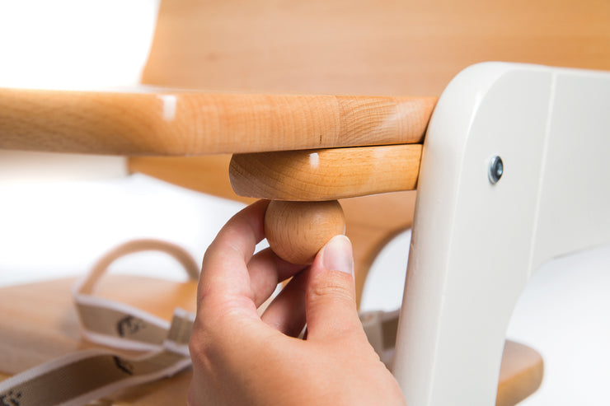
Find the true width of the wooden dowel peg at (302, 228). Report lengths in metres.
Just about 0.036 m.
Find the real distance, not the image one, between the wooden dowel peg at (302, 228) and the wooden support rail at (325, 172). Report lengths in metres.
~0.038 m
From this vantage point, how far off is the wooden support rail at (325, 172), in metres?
About 0.363 m from the camera.
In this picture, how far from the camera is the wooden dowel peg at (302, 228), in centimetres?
The camera is 39.1 cm from the wooden dowel peg at (302, 228).
